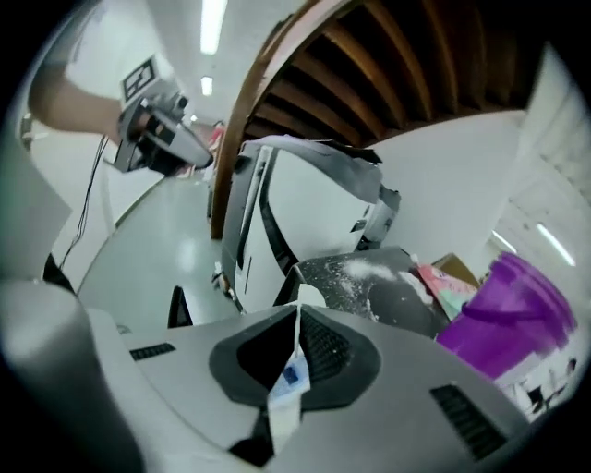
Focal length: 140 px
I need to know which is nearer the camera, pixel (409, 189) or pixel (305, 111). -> pixel (305, 111)
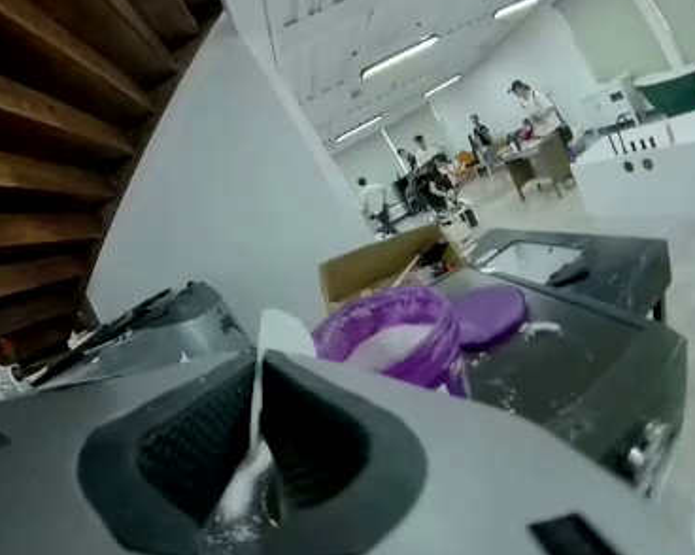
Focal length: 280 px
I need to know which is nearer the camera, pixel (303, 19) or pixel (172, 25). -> pixel (172, 25)
